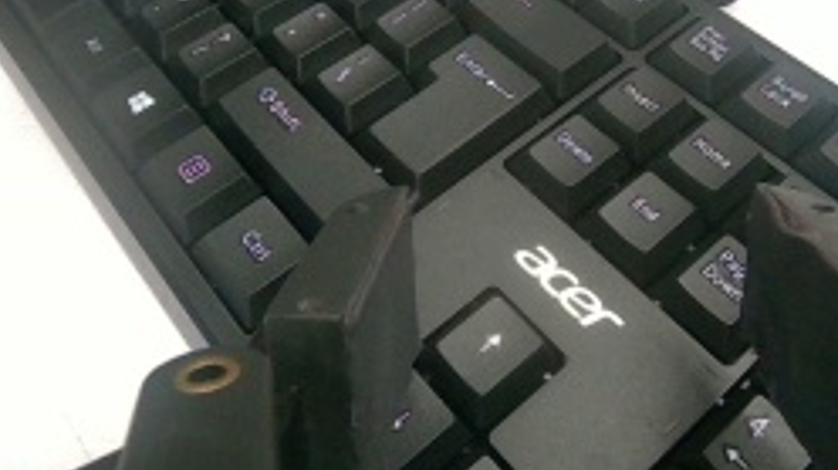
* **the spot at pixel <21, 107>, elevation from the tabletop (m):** 0.000
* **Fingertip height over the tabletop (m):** 0.037
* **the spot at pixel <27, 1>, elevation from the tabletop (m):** 0.018
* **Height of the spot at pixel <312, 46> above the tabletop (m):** 0.021
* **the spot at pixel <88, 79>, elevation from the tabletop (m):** 0.018
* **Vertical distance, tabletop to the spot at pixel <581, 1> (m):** 0.020
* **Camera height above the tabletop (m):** 0.134
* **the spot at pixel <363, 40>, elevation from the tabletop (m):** 0.017
